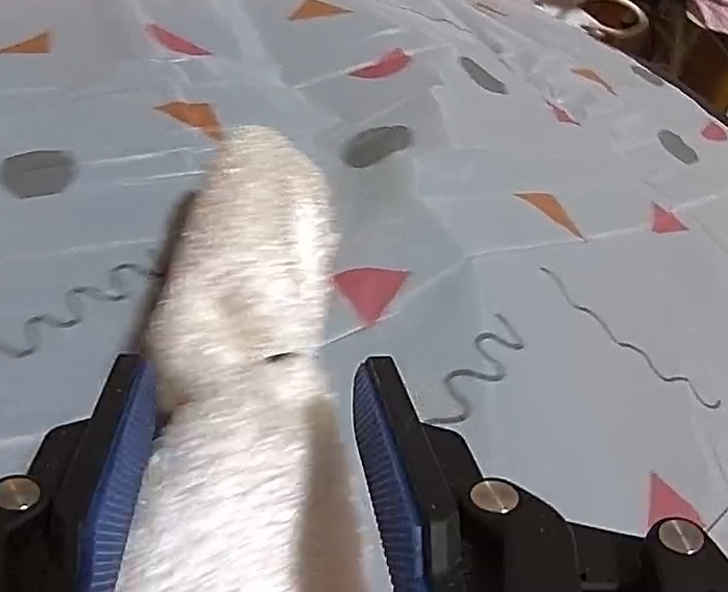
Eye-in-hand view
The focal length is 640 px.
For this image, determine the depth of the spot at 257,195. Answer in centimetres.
about 17.6cm
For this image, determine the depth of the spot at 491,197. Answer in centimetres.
about 26.4cm
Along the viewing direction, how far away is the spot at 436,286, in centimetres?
about 21.8cm
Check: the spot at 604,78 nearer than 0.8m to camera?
yes
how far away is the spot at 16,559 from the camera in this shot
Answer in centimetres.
about 6.7cm
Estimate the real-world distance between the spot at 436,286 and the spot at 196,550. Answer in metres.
about 0.131m
